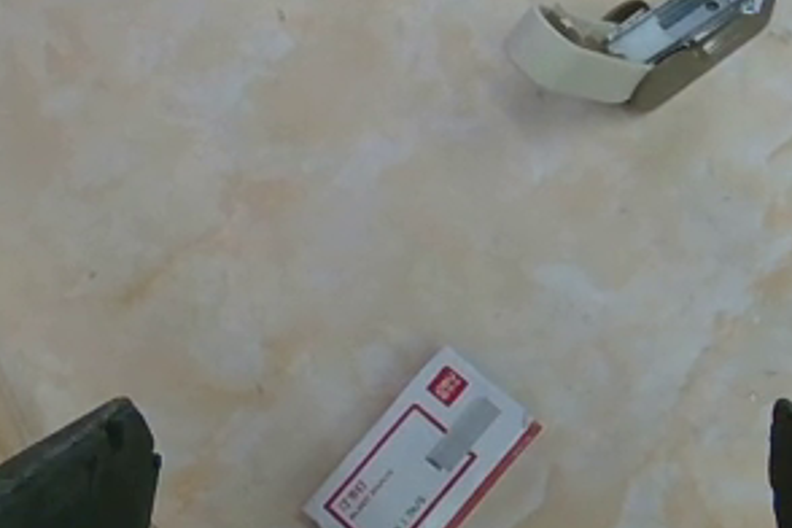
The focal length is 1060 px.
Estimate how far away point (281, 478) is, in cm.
33.9
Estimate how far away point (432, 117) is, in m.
0.366
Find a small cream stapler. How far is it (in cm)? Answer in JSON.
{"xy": [645, 30], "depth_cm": 34.1}
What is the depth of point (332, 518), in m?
0.321
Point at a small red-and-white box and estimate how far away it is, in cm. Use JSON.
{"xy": [424, 470], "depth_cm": 32.0}
